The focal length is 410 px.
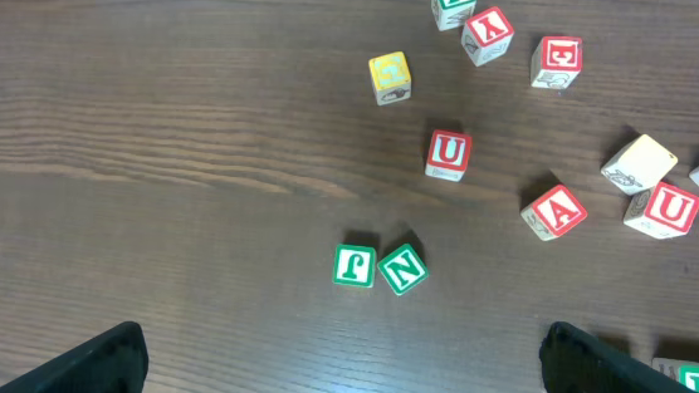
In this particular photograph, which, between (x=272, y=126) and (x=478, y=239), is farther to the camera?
(x=272, y=126)

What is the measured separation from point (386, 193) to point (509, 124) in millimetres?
121

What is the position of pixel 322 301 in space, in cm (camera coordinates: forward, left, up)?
(34.1, 2.3, -8.8)

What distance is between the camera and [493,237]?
0.335 metres

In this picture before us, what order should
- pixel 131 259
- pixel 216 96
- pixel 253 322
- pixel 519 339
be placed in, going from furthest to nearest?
pixel 216 96 > pixel 131 259 > pixel 253 322 > pixel 519 339

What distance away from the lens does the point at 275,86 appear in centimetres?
39.0

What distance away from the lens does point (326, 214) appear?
357 mm

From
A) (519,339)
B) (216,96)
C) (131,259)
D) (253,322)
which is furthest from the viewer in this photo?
(216,96)

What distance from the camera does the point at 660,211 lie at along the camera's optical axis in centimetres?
29.5

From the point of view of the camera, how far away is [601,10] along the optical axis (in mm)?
367

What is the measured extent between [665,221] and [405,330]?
205 mm

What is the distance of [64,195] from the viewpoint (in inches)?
15.49

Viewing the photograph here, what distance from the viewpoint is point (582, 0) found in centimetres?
37.1

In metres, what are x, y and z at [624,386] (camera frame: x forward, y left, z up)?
(0.067, -0.045, -0.031)

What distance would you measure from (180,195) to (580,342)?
1.184ft

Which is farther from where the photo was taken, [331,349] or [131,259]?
[131,259]

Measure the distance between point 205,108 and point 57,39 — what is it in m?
0.203

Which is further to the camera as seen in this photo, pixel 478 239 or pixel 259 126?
pixel 259 126

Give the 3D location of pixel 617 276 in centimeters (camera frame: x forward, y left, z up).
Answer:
(31.7, -20.7, -6.2)

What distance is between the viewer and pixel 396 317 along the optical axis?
33.1cm

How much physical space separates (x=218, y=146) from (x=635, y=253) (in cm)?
36.4

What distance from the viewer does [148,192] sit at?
1.254 feet

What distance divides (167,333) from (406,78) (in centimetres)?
30.1
